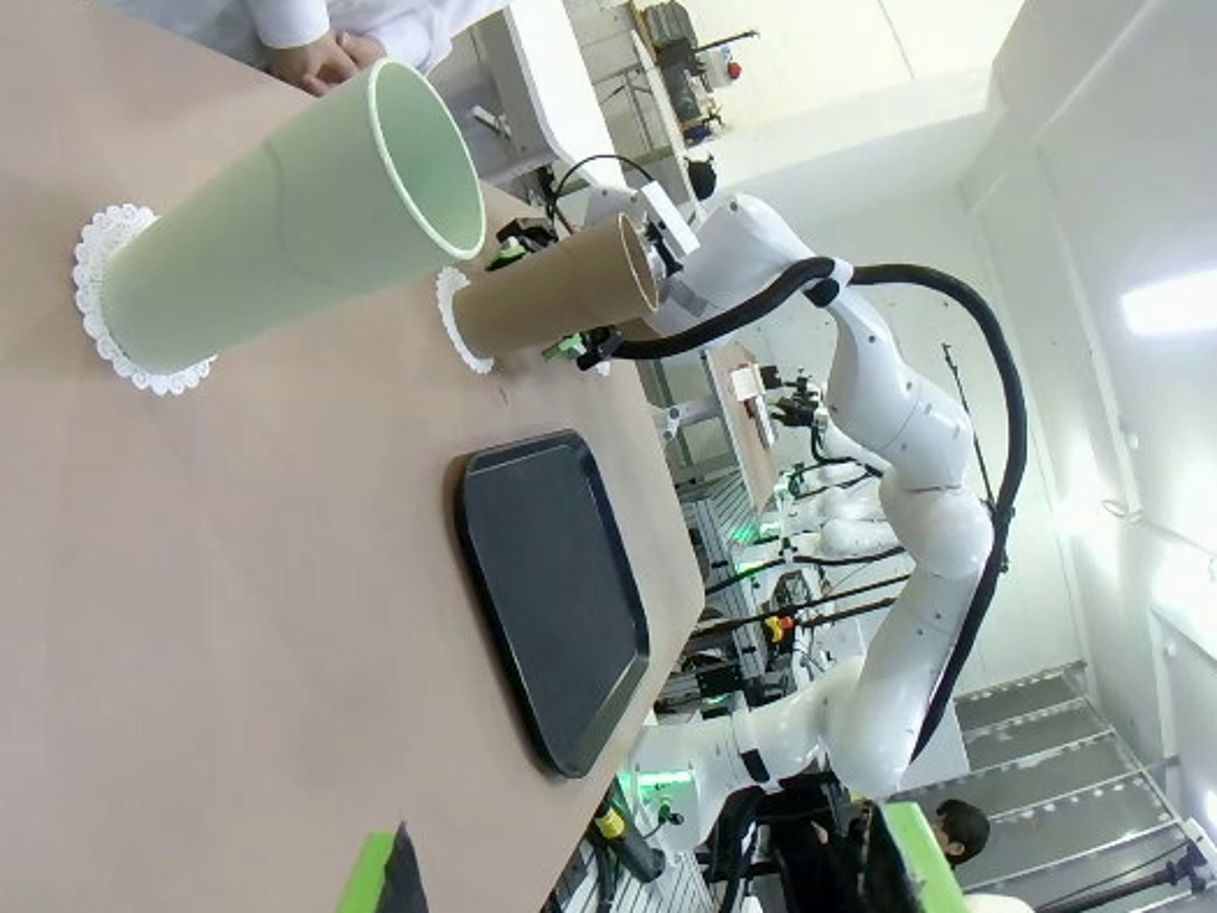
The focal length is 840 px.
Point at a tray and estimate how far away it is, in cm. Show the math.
Pixel: (552, 589)
Edge pixels: (506, 445), (609, 736)
Span in pixels = sqrt((609 - 506)^2 + (736 - 445)^2) = 309 px
Real span ≈ 28.3 cm
Depth = focal length * real span / span in pixels = 840 * 28.3 / 309 = 76.9 cm
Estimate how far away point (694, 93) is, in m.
4.328
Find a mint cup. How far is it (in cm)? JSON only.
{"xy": [302, 216], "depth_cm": 26.5}
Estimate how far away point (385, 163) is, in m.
0.249
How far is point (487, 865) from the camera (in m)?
0.497
